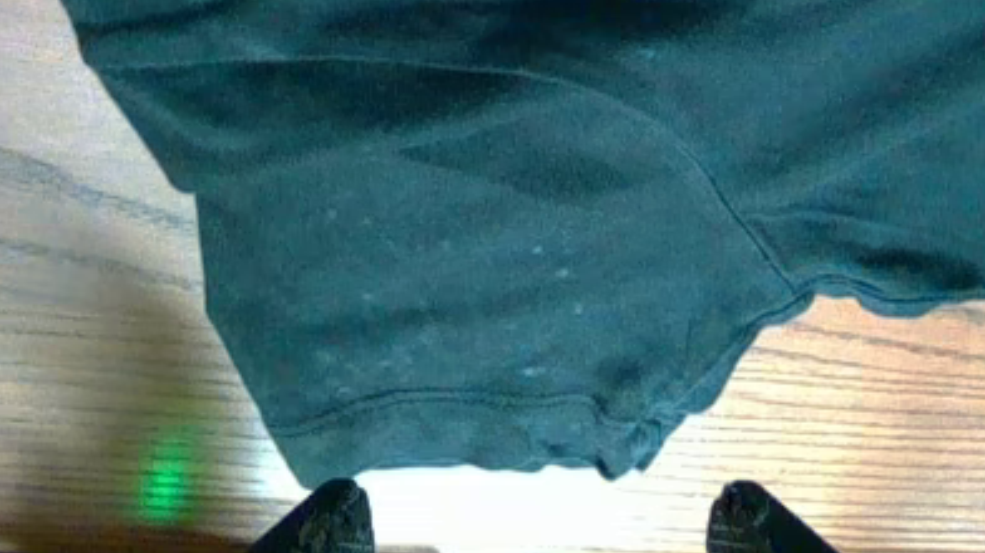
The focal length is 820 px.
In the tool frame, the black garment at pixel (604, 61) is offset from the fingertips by 13 mm right, 27 mm up and 107 mm forward.
